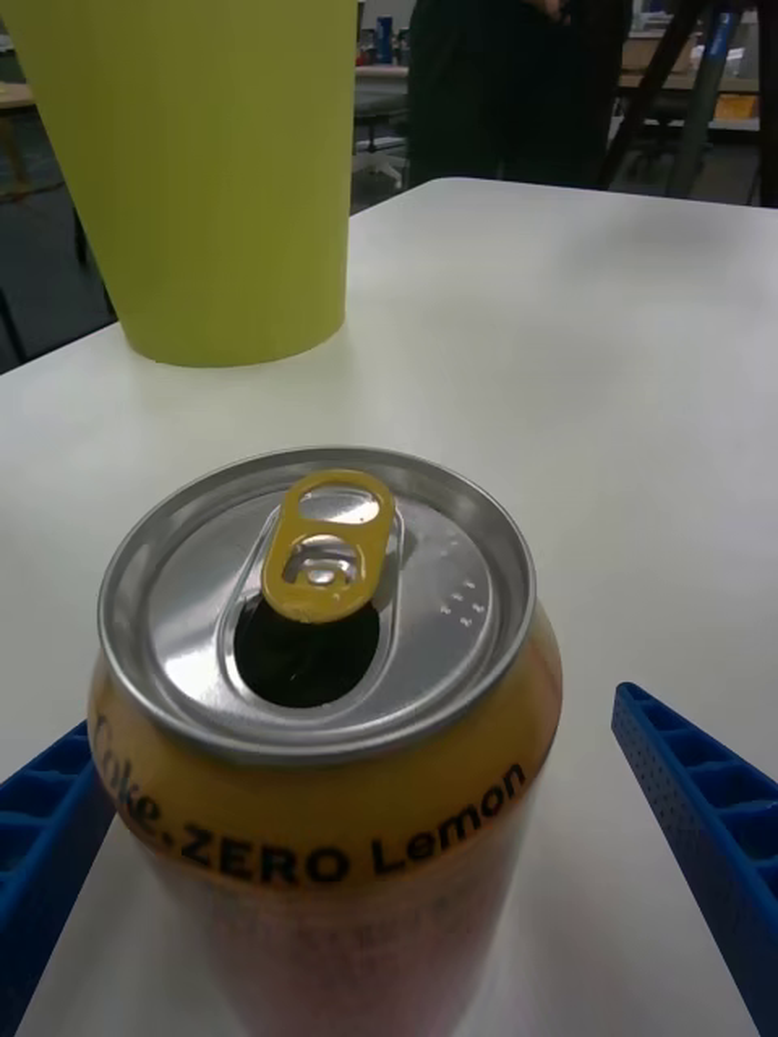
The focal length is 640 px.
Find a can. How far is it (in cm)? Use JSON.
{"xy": [344, 729], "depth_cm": 6.7}
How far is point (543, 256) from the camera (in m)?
0.588
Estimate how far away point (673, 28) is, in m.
1.137
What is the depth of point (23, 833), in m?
0.102
